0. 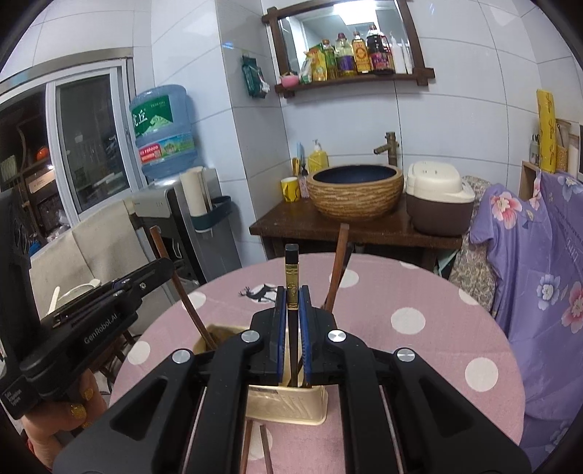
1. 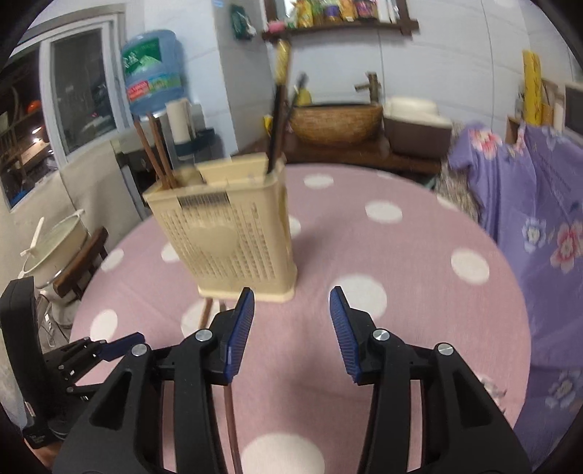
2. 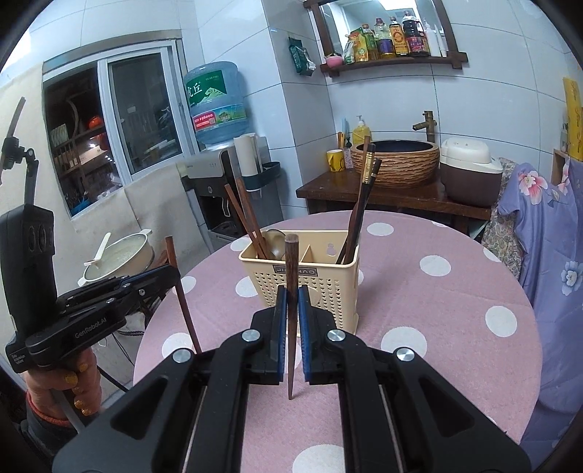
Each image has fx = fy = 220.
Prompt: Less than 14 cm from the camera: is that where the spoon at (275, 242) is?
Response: nope

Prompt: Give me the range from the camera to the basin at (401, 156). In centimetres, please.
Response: 66.4 cm

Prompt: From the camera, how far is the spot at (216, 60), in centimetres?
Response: 88.6 cm

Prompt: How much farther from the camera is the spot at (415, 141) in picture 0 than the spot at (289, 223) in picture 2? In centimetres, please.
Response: 17.9 cm

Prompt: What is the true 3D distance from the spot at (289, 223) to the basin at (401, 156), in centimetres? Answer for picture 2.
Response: 44.4 cm

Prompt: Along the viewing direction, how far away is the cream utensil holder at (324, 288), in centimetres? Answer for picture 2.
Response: 24.7 cm

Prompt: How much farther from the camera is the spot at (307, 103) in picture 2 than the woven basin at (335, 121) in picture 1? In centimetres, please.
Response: 28.2 cm

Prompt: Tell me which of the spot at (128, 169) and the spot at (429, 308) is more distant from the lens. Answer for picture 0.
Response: the spot at (128, 169)

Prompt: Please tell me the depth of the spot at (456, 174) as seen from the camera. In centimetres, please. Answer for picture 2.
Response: 52.2 cm

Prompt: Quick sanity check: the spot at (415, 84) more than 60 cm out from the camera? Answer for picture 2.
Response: yep

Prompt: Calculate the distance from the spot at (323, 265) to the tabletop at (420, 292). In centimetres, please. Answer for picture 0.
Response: 25.8 cm

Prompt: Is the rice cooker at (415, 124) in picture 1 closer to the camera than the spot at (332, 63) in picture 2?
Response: yep

